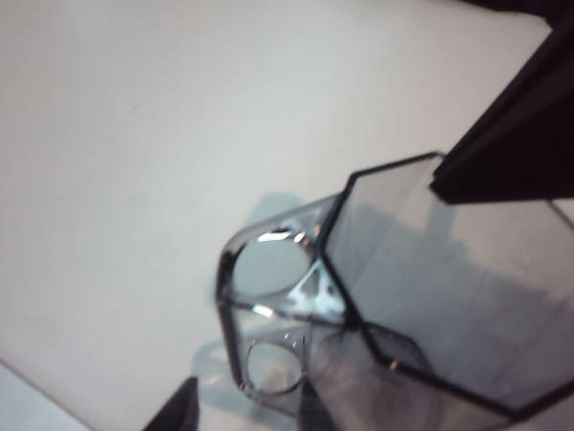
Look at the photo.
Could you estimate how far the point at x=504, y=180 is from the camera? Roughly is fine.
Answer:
124 mm
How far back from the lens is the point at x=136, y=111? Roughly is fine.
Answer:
299 mm
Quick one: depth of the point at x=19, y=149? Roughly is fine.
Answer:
266 mm
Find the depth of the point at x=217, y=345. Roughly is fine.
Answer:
199 mm
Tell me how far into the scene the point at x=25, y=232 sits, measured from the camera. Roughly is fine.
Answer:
228 mm
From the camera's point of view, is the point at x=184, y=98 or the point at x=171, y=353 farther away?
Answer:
the point at x=184, y=98
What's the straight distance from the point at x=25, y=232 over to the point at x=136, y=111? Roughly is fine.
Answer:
112 mm
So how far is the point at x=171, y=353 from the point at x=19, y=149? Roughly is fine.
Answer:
166 mm
